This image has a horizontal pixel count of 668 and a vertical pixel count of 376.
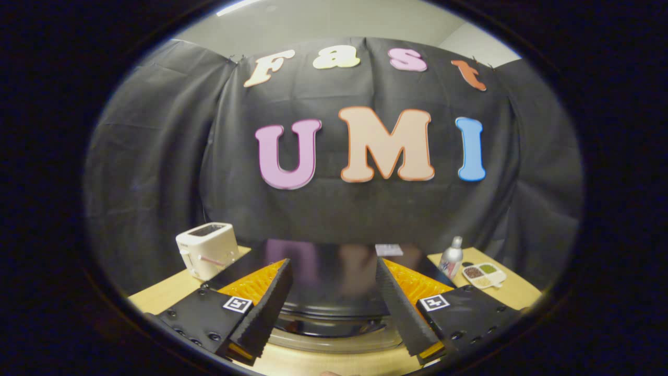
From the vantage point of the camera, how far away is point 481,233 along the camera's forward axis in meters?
0.604

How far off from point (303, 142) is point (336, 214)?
0.349m

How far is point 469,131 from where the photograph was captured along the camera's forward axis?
0.538 meters

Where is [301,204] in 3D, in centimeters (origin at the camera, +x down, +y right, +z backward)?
(4.7, -14.6, -67.8)

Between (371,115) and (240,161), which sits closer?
(371,115)

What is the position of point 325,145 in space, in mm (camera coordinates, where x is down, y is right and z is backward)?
(-216, -49, -633)

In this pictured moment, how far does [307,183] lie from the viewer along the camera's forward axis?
662 mm

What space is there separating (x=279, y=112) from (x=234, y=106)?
331 millimetres

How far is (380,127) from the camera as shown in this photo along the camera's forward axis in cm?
59.0

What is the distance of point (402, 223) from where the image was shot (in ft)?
2.089

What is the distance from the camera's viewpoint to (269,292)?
0.083 metres

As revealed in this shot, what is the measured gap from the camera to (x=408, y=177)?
0.608 m

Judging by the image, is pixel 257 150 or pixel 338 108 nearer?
pixel 338 108

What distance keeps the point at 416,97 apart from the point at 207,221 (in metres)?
1.263

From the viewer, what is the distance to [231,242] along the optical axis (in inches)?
20.42

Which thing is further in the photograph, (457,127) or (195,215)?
(195,215)

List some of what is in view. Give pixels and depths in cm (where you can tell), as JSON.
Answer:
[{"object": "small divided dish", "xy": [484, 275]}, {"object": "white pop-up toaster", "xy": [207, 249], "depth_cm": 35.6}, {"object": "toaster oven", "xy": [334, 282]}, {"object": "bottle", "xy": [452, 258], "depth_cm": 33.4}, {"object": "small flat card", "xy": [389, 250]}, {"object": "wooden table", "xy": [156, 294]}]

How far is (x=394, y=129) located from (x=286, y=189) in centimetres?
50.9
